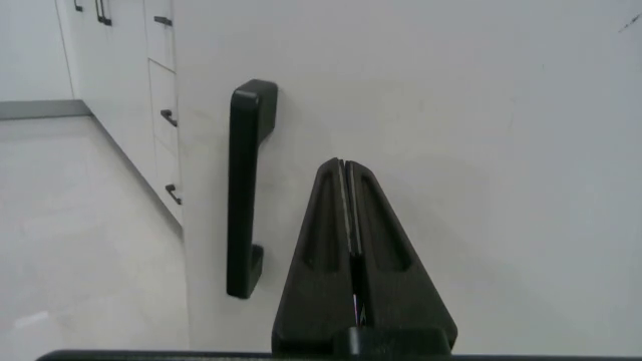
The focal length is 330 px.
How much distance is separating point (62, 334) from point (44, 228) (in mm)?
529

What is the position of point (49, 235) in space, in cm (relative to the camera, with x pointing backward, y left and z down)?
(-109.3, 90.6, 18.3)

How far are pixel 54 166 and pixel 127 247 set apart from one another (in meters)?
0.78

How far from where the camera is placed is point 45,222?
115.6cm

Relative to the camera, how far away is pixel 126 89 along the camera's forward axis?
120.8cm

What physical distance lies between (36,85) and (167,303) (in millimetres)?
1674

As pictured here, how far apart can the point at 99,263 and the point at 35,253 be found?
0.20m

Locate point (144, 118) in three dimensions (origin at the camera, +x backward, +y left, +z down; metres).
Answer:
(-1.107, 0.589, -0.212)

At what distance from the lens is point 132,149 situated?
1.31 meters

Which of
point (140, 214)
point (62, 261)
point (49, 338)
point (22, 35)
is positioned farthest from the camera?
point (22, 35)

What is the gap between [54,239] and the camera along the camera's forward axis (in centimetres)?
108.0

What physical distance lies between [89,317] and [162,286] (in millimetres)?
182

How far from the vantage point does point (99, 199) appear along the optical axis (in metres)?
1.34

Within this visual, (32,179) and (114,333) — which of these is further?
(32,179)

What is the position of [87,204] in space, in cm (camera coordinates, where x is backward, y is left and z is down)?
(-129.0, 91.6, 9.2)

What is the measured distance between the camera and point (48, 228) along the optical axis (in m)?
1.12

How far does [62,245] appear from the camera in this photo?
1.05 meters

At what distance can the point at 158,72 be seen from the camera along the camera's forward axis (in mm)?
927

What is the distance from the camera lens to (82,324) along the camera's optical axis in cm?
80.1

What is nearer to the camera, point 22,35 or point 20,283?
point 20,283

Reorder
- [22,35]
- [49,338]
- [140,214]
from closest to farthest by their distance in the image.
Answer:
1. [49,338]
2. [140,214]
3. [22,35]

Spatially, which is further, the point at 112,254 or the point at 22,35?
the point at 22,35

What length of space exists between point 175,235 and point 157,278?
226 mm
